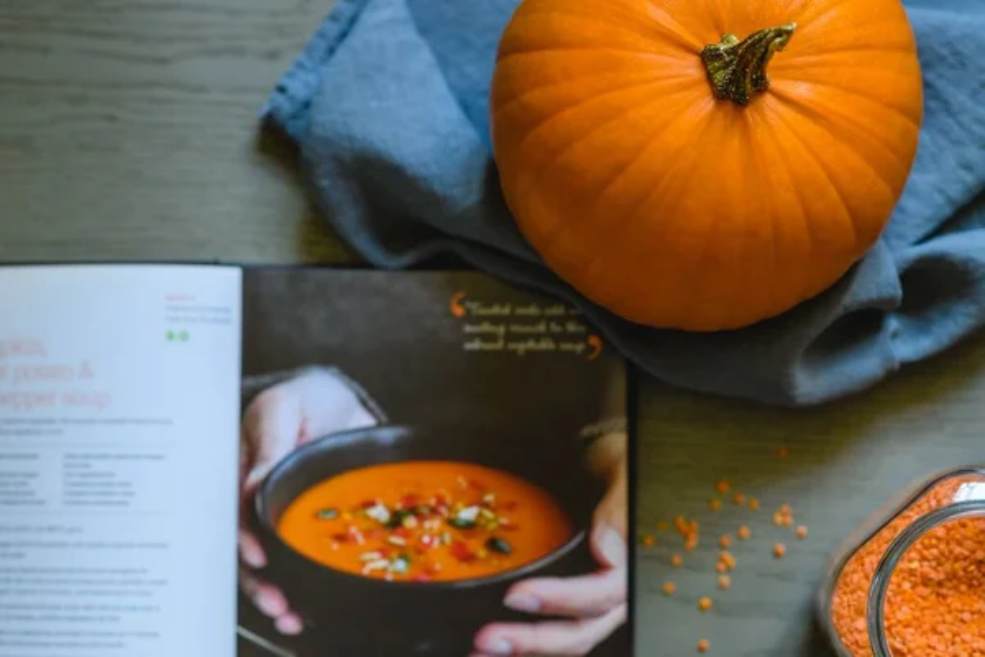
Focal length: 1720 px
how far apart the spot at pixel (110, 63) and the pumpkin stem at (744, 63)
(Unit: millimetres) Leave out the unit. 339
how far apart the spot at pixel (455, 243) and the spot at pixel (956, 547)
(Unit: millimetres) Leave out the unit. 277
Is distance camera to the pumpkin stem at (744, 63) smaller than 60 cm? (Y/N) N.
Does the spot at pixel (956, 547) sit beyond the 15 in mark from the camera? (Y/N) Y.
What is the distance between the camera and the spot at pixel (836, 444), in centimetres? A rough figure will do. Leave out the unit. 86
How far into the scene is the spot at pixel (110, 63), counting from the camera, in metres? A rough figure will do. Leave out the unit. 0.87
